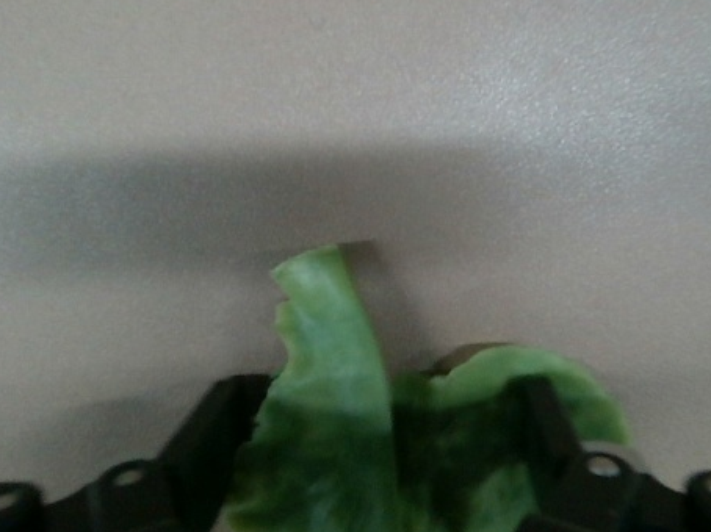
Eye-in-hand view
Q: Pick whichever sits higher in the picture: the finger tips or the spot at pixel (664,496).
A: the finger tips
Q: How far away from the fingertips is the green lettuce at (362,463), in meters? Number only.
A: 0.039
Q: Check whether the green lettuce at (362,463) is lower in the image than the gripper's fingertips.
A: yes
